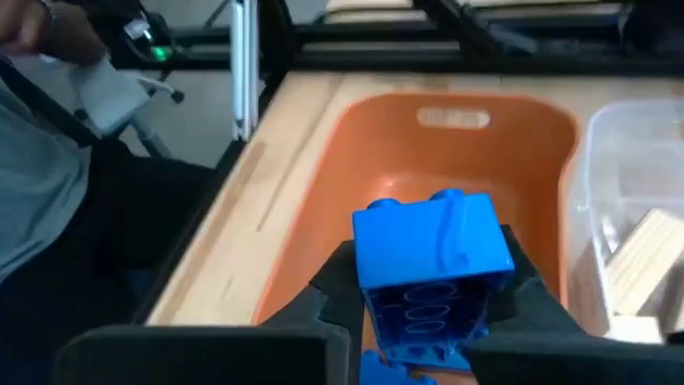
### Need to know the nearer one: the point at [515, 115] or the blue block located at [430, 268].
The blue block located at [430, 268].

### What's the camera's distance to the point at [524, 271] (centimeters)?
Approx. 8.0 cm.

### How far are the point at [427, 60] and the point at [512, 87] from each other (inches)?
Approx. 3.4 in.

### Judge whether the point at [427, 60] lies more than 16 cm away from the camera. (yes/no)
Yes.

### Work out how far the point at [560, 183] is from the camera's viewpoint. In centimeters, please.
Approx. 20.6 cm.

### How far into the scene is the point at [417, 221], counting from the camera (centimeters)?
Approx. 8.2 cm.

